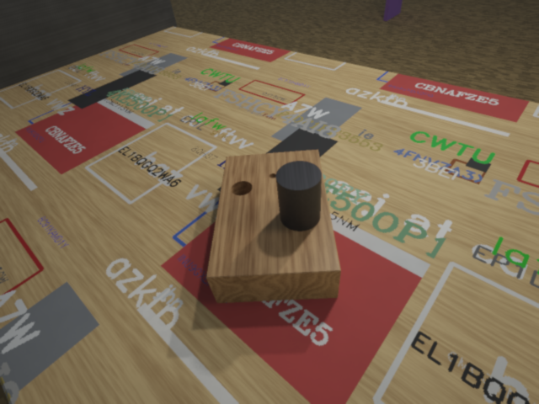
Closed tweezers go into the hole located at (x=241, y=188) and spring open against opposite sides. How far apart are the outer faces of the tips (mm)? 19
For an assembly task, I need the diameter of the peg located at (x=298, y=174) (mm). 31
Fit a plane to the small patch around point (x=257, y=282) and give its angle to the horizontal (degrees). 90
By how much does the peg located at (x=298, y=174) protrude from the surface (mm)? 42
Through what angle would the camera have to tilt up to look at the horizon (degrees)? 44
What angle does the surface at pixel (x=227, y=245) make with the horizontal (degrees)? 0
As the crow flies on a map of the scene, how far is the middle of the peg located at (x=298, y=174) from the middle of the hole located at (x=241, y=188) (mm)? 61
